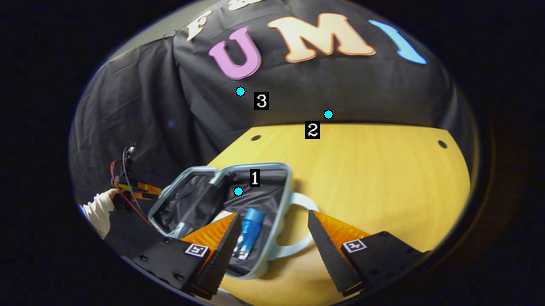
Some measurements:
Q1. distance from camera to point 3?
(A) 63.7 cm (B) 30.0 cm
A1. (A)

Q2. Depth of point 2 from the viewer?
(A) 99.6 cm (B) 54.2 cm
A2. (B)

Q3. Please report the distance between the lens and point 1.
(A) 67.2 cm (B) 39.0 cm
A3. (B)

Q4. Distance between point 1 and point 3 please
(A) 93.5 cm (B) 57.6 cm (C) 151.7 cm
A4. (B)

